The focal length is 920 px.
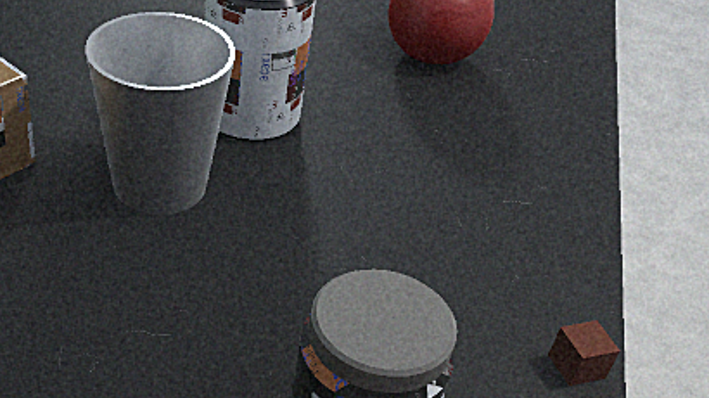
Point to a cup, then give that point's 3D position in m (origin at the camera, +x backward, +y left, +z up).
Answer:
(159, 120), at (-0.533, 0.114, 0.046)

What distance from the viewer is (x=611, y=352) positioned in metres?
0.52

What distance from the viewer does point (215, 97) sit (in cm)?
54.6

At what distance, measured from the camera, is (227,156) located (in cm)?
65.0

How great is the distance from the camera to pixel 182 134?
54.7cm

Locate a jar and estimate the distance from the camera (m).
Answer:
(369, 381), 0.394 m

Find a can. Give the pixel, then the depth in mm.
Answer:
(263,40), 613 mm

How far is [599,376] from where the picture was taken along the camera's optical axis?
53.5 cm

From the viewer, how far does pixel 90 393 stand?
1.546ft

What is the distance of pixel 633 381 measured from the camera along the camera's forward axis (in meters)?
1.72
